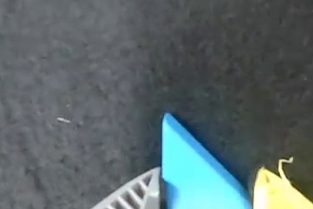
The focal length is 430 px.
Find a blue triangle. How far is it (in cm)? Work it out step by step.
Pixel: (195, 197)
Opposite edges: (165, 194), (245, 194)
Span in pixels = 245 - 165 = 80 px
True span ≈ 2.0 cm
Distance from the camera = focal length · true span / span in pixels = 430 · 2.0 / 80 = 10.8 cm
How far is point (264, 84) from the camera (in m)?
0.10
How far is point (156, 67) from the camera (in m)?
0.10
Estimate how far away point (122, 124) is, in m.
0.11
